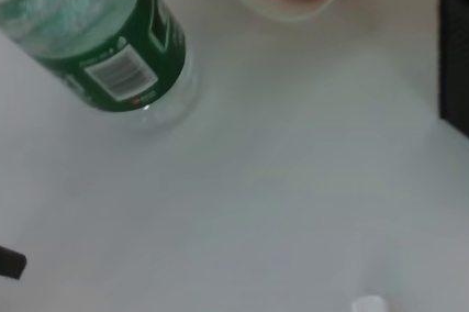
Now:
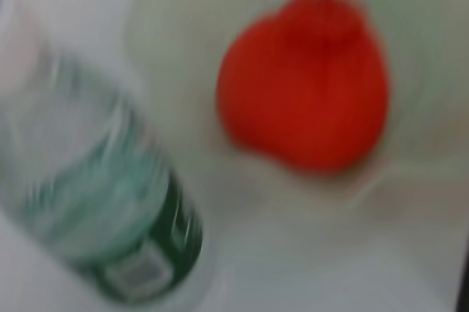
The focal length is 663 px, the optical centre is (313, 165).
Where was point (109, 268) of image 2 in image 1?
[88, 70]
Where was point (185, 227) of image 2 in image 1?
[164, 33]
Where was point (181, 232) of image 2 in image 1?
[160, 39]
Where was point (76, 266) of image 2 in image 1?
[58, 71]
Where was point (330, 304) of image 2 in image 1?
[315, 115]
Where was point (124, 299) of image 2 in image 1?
[112, 110]
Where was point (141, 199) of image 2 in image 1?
out of view
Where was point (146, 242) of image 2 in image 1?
[122, 45]
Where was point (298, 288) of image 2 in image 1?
[284, 102]
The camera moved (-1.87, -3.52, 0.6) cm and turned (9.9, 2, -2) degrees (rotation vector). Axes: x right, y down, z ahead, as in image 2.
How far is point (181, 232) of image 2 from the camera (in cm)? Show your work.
In image 1: (160, 39)
Lens distortion: small
Corrected for the turn = (160, 39) rotated by (-9.9, -2, 2) degrees = (141, 149)
Parallax in y = 149 - 232 = -83 px
Pixels from centre = 149 - 165 = -16 px
Depth = (focal length * move down - pixels from centre * move ahead) / parallax = (663 * (-3.52) - (-16) * 0.6) / (-83) = (-2333.76 - (-9.6)) / (-83) = -2324.16 / (-83) = 28.0 cm
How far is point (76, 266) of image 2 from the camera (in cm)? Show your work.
In image 1: (58, 71)
Lens distortion: small
Corrected for the turn = (58, 71) rotated by (-9.9, -2, 2) degrees = (35, 176)
Parallax in y = 176 - 266 = -90 px
Pixels from centre = 176 - 165 = 11 px
Depth = (focal length * move down - pixels from centre * move ahead) / parallax = (663 * (-3.52) - 11 * 0.6) / (-90) = (-2333.76 - 6.6) / (-90) = -2340.36 / (-90) = 26.0 cm
